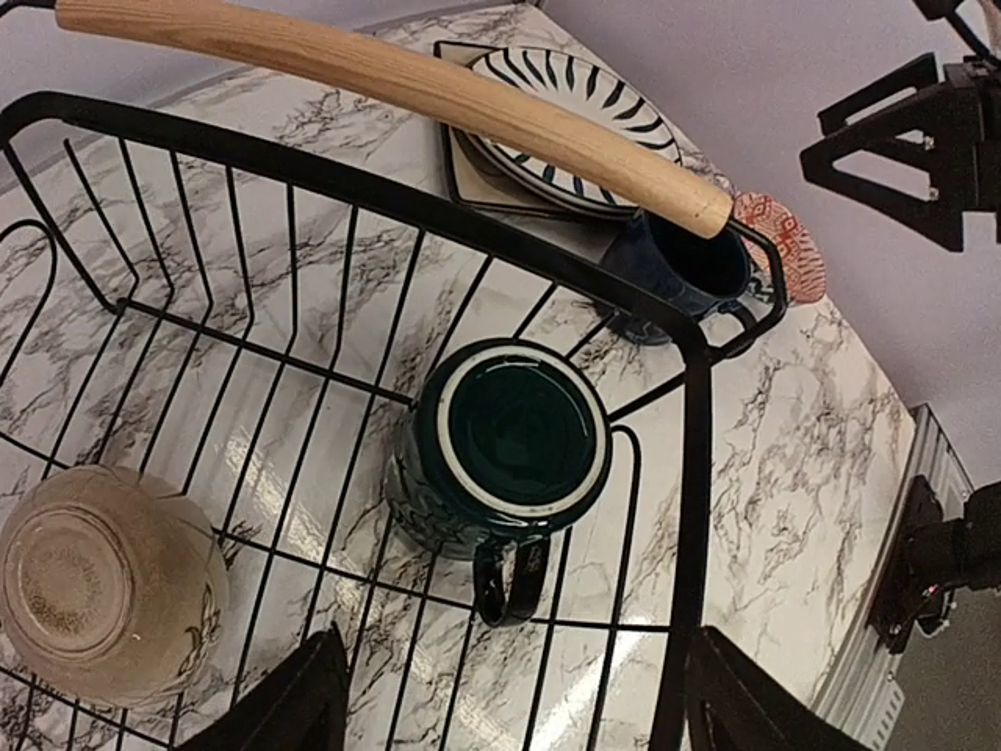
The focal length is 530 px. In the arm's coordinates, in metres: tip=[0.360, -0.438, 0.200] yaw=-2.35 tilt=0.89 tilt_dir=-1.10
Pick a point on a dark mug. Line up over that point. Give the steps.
Dark mug: at (502, 452)
Spot straight below the gripper: (390, 619)
Gap right in the picture ≈ 0.026 m
Gap up in the picture ≈ 0.066 m
Picture right, in the arm's axes = (cos(yaw), sin(yaw)) = (cos(-2.35), sin(-2.35)) = (-0.703, -0.711)
Picture up, in the arm's axes = (-sin(yaw), cos(yaw)) = (0.711, -0.703)
Move = gap right * picture right + gap up * picture up = 0.026 * (-0.703, -0.711) + 0.066 * (0.711, -0.703) = (0.029, -0.065) m
Target = tip + move = (0.360, -0.438) + (0.029, -0.065) = (0.389, -0.503) m
Length of the move = sqrt(0.029^2 + (-0.065)^2) = 0.071 m
Lined up before moving (within 0.02 m)? 0.071 >= 0.02, so no
